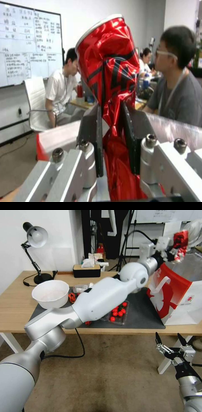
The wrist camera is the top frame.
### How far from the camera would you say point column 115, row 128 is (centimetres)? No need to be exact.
~12 centimetres

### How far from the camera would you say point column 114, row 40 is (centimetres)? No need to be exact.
~12 centimetres

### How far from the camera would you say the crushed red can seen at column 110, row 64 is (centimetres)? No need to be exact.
~12 centimetres

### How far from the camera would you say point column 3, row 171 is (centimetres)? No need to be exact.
~179 centimetres

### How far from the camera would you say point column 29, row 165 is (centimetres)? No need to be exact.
~189 centimetres

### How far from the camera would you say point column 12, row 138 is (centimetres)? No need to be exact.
~235 centimetres

